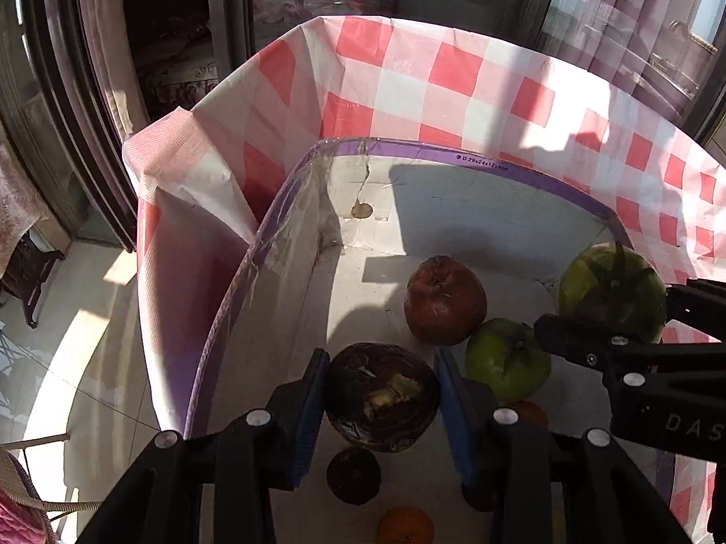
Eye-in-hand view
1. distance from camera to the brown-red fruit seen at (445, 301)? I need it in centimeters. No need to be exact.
21
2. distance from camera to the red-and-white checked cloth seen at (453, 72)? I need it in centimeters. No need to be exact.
30
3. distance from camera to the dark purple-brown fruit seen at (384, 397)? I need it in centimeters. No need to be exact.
9
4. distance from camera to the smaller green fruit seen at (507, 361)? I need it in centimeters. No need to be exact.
19
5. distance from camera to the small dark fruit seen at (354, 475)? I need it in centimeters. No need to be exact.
17
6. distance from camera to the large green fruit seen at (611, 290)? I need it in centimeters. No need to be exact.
12
